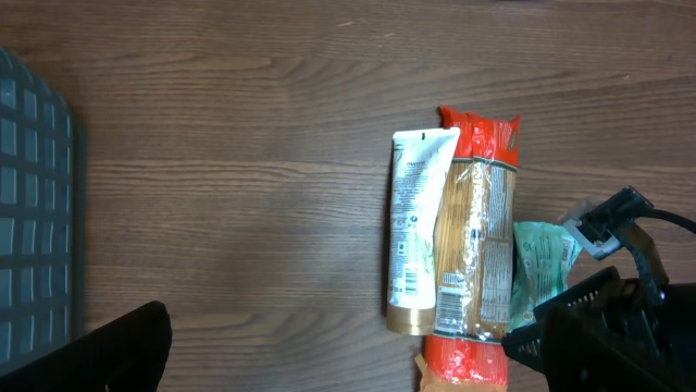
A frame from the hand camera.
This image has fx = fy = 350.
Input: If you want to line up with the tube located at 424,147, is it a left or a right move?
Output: right
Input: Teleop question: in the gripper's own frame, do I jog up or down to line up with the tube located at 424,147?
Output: down
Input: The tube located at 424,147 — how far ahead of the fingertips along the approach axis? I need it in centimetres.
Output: 28.7 centimetres
